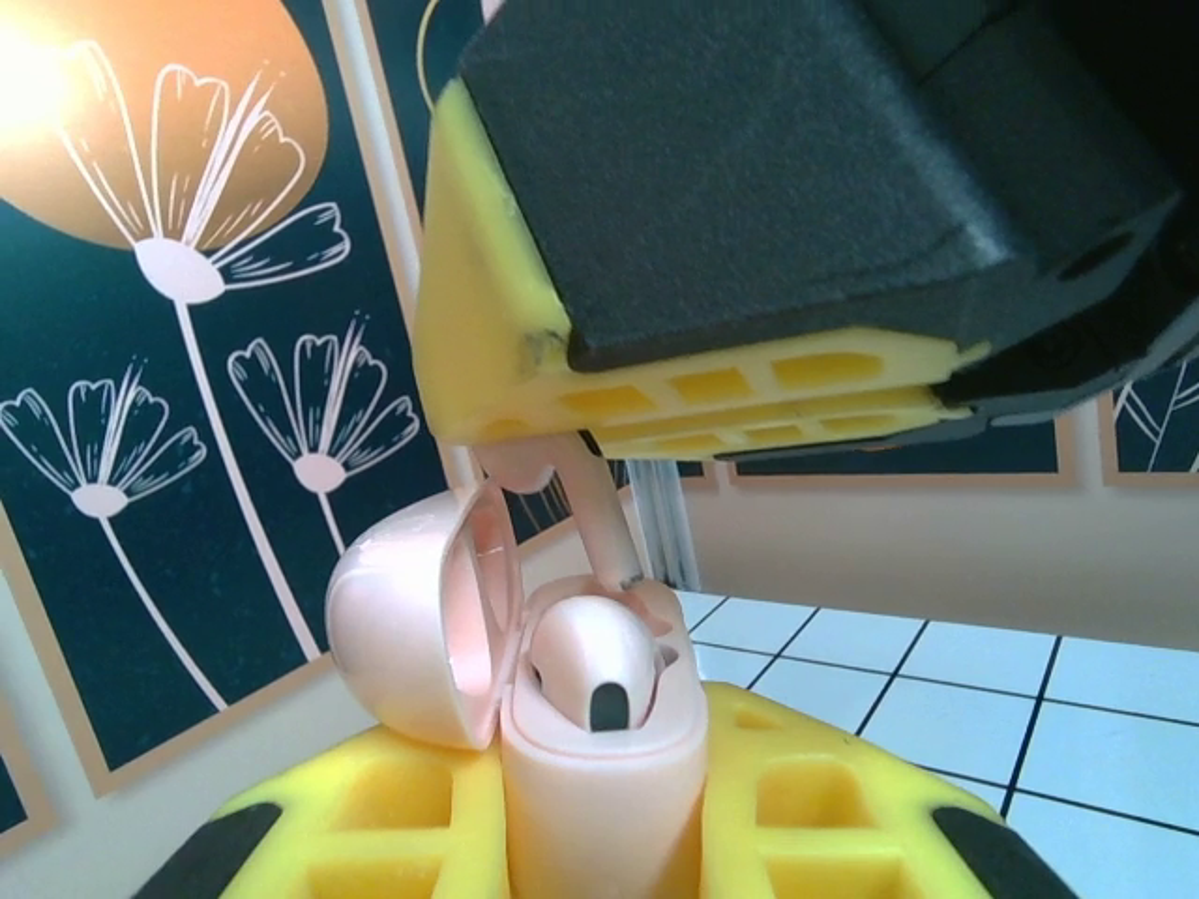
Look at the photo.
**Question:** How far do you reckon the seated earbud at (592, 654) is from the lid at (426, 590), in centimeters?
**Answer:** 1.6 centimeters

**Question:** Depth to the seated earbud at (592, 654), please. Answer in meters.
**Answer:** 0.068 meters

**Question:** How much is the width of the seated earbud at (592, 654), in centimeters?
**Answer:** 1.2 centimeters

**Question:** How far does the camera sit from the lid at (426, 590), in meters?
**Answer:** 0.068 meters

